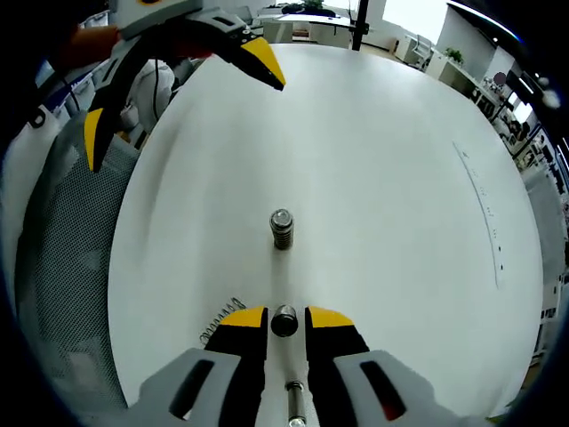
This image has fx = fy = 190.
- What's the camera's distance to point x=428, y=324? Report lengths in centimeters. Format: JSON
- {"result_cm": 13.7}
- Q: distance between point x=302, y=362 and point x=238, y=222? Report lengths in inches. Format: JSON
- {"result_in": 5.7}
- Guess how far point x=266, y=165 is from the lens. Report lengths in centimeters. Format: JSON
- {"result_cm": 20.3}
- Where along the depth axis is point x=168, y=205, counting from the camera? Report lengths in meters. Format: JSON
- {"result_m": 0.185}
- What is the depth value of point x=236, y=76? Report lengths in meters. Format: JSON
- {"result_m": 0.295}
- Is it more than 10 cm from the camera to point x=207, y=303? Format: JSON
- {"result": true}
